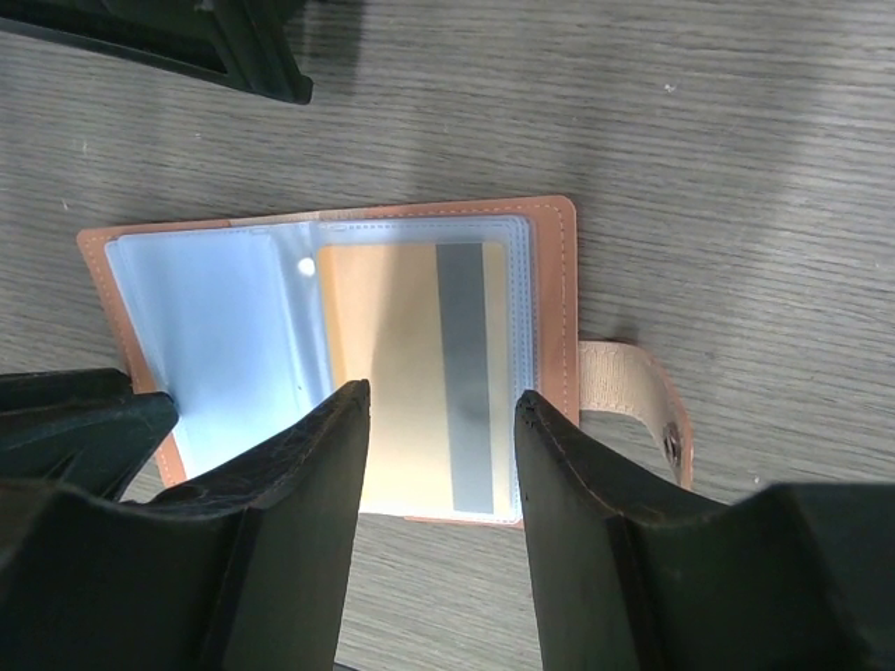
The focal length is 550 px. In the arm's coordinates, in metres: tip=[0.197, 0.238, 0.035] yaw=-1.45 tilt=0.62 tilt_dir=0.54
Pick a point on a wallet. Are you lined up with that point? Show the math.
Wallet: pixel (442, 304)
Where the gripper would land if lowered vertically: (456, 377)
Gap right in the image ~ -0.004 m
Gap up in the image ~ 0.022 m
Image right, in the arm's axes = (cos(yaw), sin(yaw)) = (cos(-1.45), sin(-1.45)) = (0.121, -0.993)
Image up, in the arm's axes = (-sin(yaw), cos(yaw)) = (0.993, 0.121)
Move = gap right * image right + gap up * image up = -0.004 * (0.121, -0.993) + 0.022 * (0.993, 0.121) = (0.021, 0.007) m
New position = tip + move = (0.197, 0.238) + (0.021, 0.007) = (0.218, 0.245) m
Length of the move = sqrt(0.021**2 + 0.007**2) = 0.022 m
Lined up (within 0.02 m)? 0.022 >= 0.02, so no
